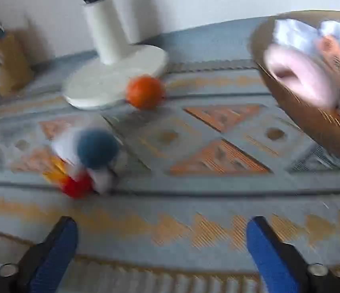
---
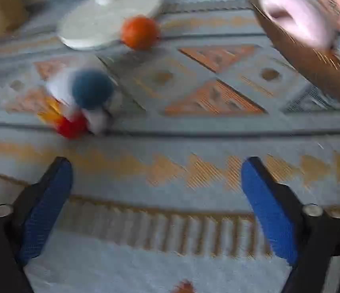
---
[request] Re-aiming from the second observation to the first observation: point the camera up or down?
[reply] up
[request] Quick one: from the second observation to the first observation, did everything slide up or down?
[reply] down
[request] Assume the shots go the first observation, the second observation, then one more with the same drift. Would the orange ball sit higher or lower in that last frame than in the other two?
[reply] higher
